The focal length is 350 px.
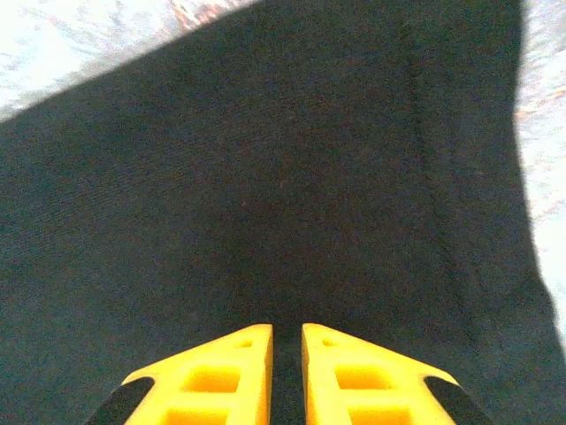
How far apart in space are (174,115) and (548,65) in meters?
0.095

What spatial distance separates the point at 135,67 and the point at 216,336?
0.077m

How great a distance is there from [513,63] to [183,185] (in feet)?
0.293

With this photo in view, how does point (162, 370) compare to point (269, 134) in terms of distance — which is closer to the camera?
point (162, 370)

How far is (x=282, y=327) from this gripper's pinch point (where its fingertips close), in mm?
8

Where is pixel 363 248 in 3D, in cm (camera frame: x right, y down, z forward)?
(2.1, 1.1, 9.6)

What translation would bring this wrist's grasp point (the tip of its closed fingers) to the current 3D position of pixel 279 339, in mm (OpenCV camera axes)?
(-3, 3, 9)

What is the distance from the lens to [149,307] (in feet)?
0.331

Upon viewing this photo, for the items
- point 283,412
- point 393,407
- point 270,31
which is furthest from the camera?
point 283,412

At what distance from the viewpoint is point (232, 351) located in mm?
73

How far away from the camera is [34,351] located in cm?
10.3

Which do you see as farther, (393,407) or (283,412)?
(283,412)

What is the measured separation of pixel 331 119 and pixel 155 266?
0.208ft

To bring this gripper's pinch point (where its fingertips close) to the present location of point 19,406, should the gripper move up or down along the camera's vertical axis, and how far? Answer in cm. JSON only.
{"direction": "down", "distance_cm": 2.6}

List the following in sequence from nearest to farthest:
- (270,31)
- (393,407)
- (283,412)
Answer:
(393,407), (270,31), (283,412)

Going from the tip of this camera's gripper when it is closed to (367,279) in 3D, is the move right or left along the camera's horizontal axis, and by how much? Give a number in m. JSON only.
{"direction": "right", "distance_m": 0.022}

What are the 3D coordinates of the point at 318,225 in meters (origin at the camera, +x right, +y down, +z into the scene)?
(0.009, 0.004, 0.094)

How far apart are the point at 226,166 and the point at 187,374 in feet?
0.164

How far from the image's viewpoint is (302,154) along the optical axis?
3.56 inches

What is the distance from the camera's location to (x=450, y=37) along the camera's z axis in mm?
84

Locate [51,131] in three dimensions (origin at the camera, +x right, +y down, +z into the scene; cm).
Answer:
(-6.1, -2.0, 9.0)

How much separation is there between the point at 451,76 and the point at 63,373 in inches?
5.47

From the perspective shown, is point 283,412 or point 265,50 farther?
point 283,412

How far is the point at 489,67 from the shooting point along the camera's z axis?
8.5 centimetres

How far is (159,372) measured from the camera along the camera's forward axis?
0.215 ft

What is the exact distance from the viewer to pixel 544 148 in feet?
0.295

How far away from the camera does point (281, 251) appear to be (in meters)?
0.096
